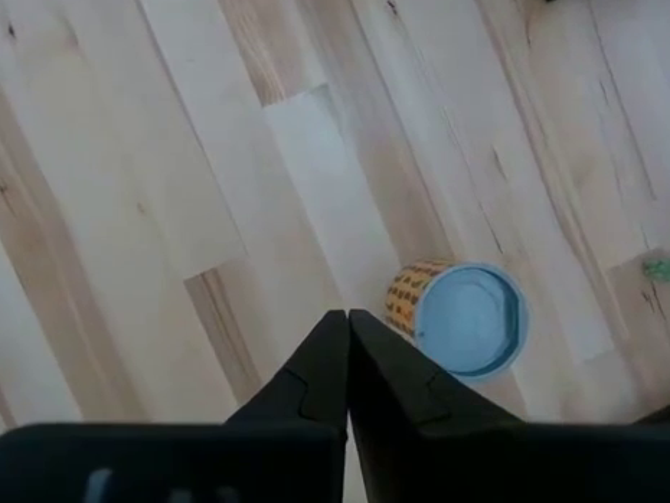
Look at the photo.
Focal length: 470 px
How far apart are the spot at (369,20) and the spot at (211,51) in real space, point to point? 0.103 meters
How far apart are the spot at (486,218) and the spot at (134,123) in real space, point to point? 0.234 meters
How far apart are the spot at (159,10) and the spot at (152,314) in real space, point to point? 0.188 meters
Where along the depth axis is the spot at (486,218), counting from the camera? 0.318 meters
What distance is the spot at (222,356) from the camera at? 0.292 meters
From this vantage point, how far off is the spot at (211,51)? 0.285 meters
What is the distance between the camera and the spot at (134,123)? 0.278 meters
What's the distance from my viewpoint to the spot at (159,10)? 0.279 meters
